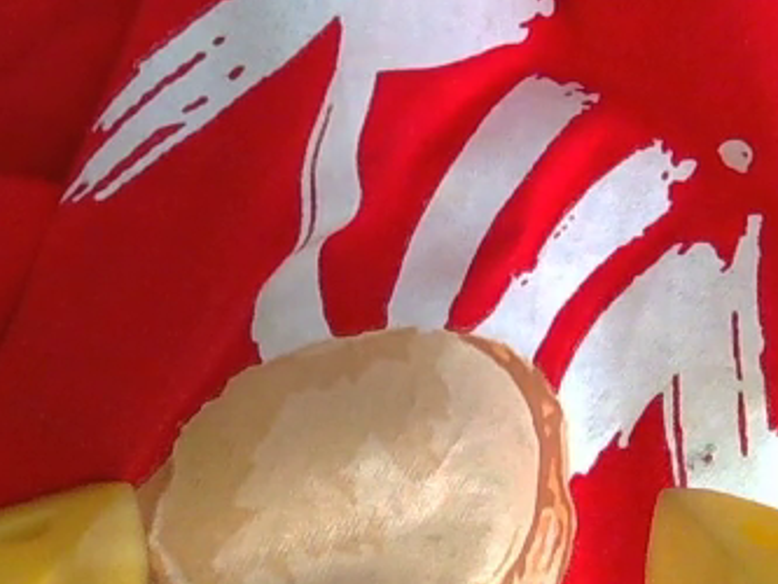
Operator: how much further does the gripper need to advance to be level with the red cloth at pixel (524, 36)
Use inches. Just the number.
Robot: 2.7
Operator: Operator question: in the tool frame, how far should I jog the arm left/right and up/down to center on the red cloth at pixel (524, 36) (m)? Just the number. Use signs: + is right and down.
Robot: (+0.020, -0.032)
